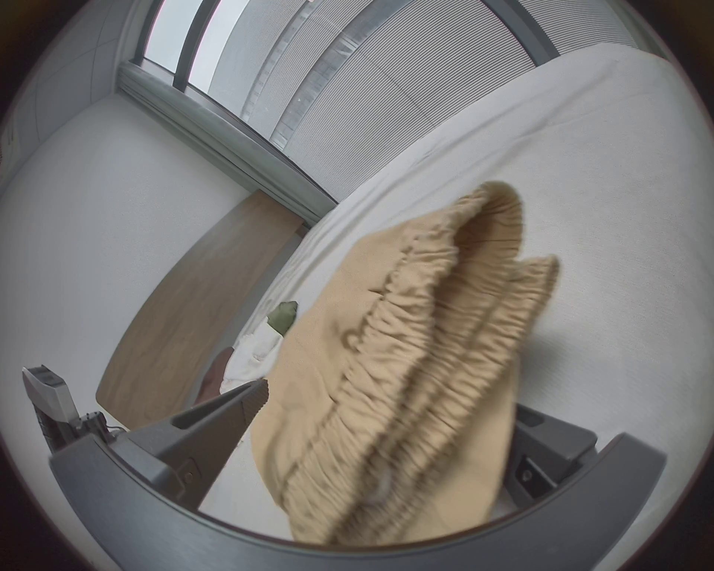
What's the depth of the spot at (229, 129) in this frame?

80.0cm

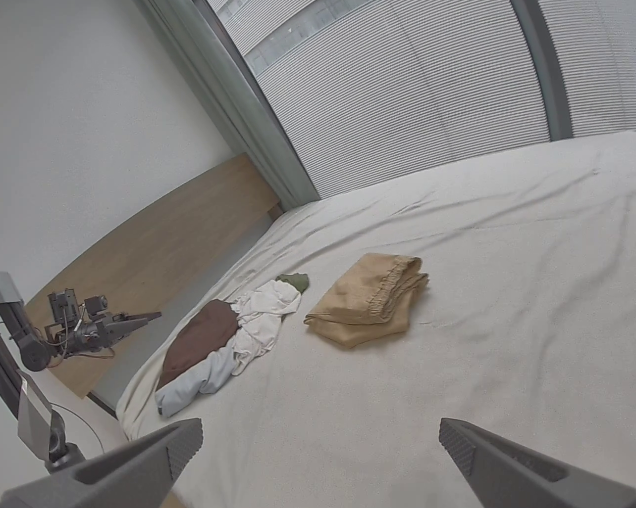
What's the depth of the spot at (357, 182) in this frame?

149.7cm

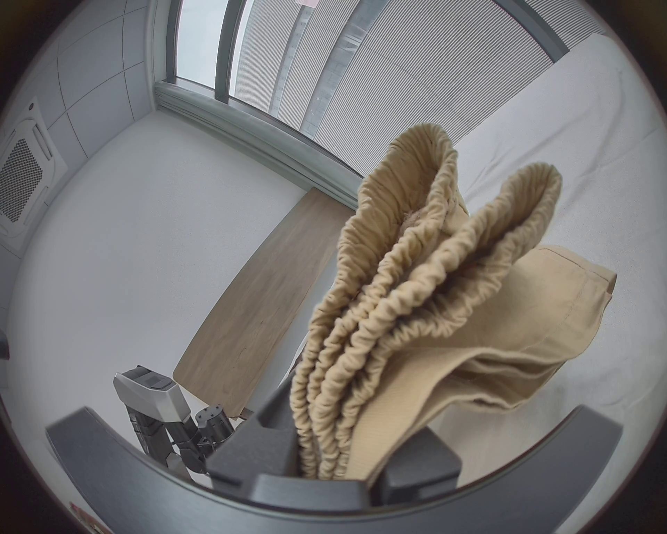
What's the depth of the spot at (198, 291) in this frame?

82.9cm

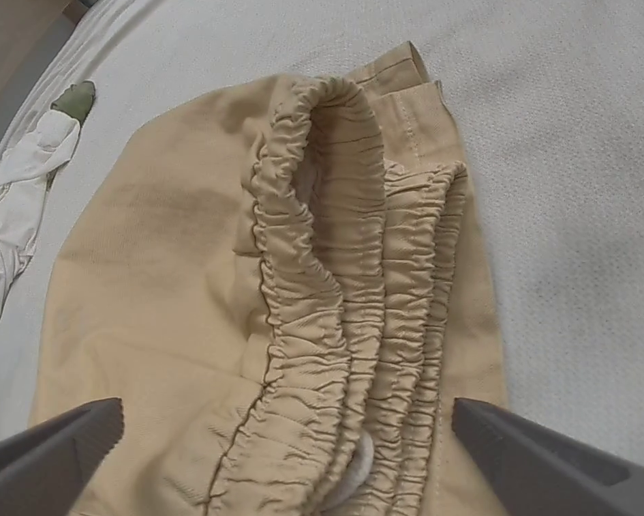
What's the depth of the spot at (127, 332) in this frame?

13.6cm

